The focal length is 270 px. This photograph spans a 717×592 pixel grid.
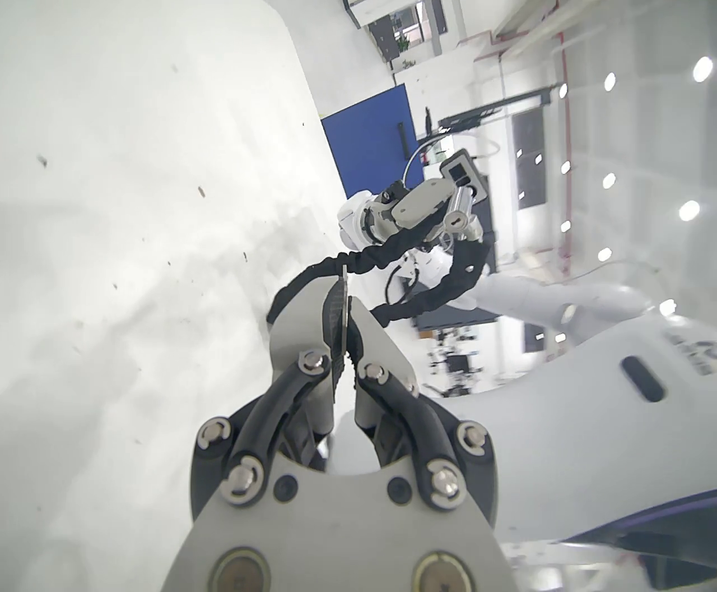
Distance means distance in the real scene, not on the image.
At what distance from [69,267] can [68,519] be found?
5.82 inches

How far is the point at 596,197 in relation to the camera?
563.8 centimetres

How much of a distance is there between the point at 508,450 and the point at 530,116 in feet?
25.860

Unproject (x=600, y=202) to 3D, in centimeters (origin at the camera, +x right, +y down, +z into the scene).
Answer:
(571.7, -216.4, 556.2)

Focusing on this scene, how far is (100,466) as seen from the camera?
15.2 centimetres

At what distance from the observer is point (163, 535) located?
175mm

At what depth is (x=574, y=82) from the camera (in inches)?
211.10

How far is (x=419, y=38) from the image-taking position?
18.324 feet

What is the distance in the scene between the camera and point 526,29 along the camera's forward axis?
17.266ft

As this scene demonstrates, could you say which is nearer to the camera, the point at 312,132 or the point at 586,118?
the point at 312,132

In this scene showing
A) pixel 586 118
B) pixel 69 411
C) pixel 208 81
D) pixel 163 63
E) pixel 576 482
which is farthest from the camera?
pixel 586 118

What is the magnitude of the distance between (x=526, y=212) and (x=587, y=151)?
5.678ft

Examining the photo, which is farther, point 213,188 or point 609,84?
point 609,84

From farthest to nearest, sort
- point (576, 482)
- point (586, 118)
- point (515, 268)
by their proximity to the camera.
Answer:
point (515, 268), point (586, 118), point (576, 482)

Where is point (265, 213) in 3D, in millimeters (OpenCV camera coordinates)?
(-108, -122, 374)

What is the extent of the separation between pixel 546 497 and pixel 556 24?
27.223ft

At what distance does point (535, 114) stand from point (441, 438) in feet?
26.709

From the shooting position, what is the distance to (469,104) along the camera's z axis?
6042 millimetres

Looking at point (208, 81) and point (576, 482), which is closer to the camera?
point (576, 482)

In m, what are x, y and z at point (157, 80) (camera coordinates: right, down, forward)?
(-0.181, -0.215, 0.243)

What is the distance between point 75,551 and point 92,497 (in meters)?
0.029

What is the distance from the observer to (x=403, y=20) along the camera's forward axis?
5401mm

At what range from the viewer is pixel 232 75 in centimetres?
35.8
